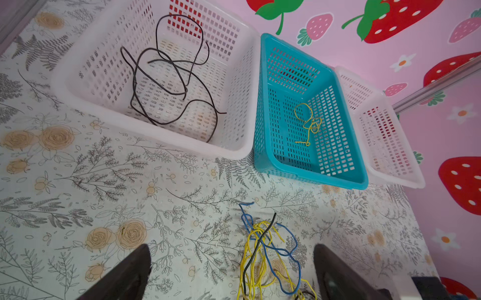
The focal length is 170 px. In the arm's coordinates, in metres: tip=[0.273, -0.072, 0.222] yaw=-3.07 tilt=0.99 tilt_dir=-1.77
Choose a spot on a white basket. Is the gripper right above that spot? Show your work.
White basket: at (92, 74)
Where the gripper would land: (180, 251)
Offset right in the picture: about -0.159 m
Offset up in the picture: about 0.211 m
Picture right, in the arm's axes = (cos(yaw), sin(yaw)) = (cos(-3.07), sin(-3.07)) = (-0.997, -0.072)
Picture up, in the arm's axes = (-sin(yaw), cos(yaw)) = (0.072, -0.997)
Move = offset right * picture right + offset up * picture up = -0.159 * (-0.997, -0.072) + 0.211 * (0.072, -0.997) = (0.174, -0.199) m
New position = tip + move = (0.273, -0.072) + (0.174, -0.199) = (0.447, -0.271) m
Distance to move = sqrt(0.174^2 + (-0.199)^2) = 0.264 m
Lined up (within 0.02 m)? 0.264 >= 0.02, so no
